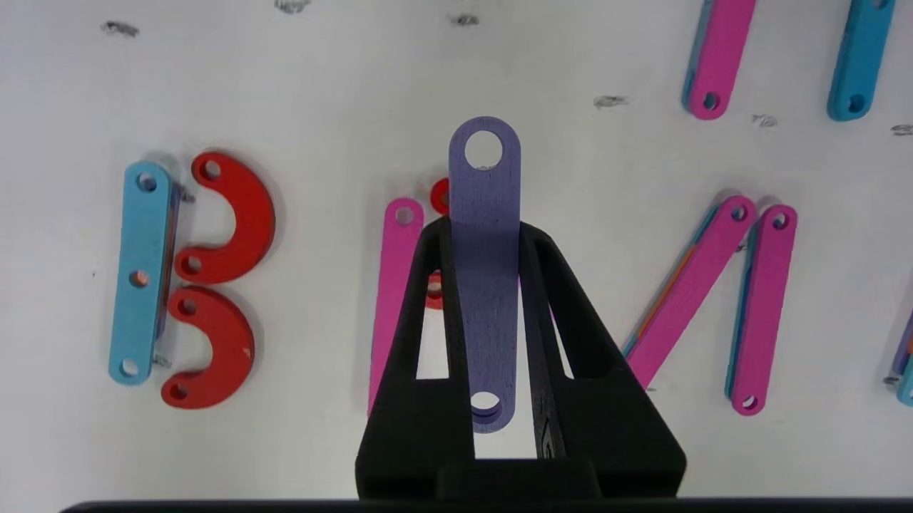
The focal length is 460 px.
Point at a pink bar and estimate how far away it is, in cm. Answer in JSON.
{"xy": [768, 276], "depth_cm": 25.9}
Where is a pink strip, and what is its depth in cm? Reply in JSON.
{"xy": [404, 209], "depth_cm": 23.5}
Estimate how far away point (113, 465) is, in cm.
26.4
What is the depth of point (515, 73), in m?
0.233
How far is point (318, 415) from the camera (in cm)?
26.8
